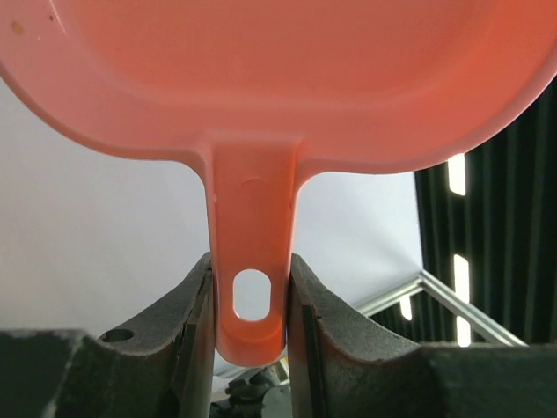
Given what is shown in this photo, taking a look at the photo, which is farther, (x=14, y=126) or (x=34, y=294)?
(x=34, y=294)

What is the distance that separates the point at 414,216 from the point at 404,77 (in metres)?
0.84

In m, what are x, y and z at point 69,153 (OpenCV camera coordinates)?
(-0.343, -0.091, 0.604)

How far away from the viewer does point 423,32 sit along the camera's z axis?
0.11m

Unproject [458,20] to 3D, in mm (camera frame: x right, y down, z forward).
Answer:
(48, -51, 106)

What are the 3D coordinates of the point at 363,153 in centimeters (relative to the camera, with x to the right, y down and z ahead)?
(2.3, -1.5, 10.4)

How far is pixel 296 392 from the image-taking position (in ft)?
0.34

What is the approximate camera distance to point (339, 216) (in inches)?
32.42

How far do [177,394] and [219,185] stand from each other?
5.9 centimetres

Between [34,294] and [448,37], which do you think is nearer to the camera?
[448,37]

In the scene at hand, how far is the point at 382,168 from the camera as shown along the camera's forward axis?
0.10 meters

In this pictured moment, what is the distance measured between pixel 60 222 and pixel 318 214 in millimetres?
490

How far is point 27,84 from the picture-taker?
0.309 feet

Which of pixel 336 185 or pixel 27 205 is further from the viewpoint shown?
pixel 336 185

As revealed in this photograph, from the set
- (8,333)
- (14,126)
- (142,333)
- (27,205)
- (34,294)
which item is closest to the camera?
(8,333)

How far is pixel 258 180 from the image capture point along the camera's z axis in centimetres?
10.8

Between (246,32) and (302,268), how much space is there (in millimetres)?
74

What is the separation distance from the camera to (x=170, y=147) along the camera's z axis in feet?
0.34

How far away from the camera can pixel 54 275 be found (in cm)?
66.7

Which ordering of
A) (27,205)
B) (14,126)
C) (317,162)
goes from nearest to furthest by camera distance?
(317,162)
(14,126)
(27,205)

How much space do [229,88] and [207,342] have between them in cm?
7.4

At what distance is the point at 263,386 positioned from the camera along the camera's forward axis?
1.556 ft

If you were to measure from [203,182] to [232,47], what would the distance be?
41 millimetres
